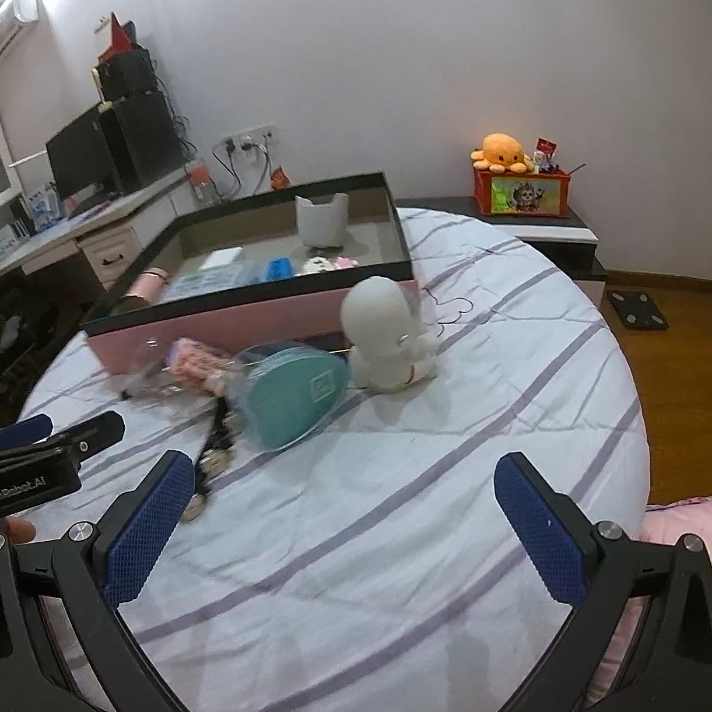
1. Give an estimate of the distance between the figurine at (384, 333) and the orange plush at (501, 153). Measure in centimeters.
Approximately 109.8 cm.
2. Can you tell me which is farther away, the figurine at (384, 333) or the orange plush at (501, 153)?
Farther: the orange plush
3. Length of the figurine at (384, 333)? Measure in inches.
Best guess, 2.7 in.
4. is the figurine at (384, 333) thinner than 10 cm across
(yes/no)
yes
